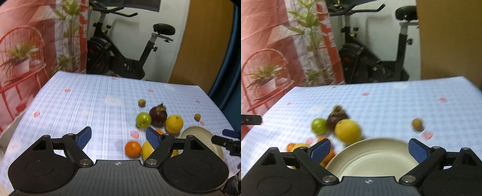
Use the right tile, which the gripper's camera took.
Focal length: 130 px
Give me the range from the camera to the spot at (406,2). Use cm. 91.1 cm
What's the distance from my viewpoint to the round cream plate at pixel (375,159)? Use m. 0.238 m
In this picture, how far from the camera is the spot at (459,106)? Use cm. 31.1 cm
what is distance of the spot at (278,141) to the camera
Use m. 0.335 m
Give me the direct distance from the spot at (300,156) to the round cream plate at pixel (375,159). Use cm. 19.4 cm
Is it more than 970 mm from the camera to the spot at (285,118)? nope
